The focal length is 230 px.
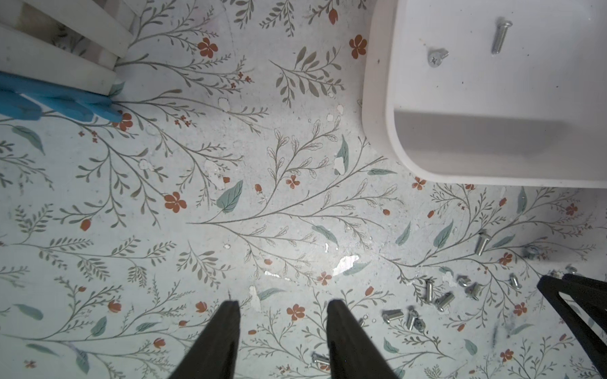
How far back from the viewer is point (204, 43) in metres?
0.179

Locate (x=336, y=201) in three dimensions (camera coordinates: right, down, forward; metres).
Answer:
(0.031, 0.011, 0.228)

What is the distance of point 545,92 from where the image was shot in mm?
230

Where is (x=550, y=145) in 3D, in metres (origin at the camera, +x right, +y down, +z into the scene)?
(0.248, -0.042, 0.245)

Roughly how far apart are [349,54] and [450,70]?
0.092 metres

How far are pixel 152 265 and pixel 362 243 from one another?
0.208 m

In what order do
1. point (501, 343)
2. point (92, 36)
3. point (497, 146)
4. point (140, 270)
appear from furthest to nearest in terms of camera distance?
point (501, 343) → point (497, 146) → point (140, 270) → point (92, 36)

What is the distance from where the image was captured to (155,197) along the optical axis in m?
0.198

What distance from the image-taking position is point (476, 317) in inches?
11.30

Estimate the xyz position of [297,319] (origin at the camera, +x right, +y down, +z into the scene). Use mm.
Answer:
(-8, 133, 249)

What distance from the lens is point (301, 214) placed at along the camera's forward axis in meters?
0.225

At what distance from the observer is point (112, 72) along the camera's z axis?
16.8cm

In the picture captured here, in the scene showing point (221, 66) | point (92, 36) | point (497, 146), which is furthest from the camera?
point (497, 146)

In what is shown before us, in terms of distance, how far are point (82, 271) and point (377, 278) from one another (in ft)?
0.957

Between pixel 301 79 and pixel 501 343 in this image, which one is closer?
pixel 301 79

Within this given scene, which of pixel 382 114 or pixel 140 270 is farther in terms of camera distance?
pixel 140 270

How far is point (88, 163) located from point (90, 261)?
0.087m

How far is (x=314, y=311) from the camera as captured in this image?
25.0 cm

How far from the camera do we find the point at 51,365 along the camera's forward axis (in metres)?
0.216

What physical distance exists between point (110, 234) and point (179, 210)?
0.065m

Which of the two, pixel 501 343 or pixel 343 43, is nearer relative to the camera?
pixel 343 43

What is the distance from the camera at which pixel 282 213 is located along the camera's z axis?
22.1cm

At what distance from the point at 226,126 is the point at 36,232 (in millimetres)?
191
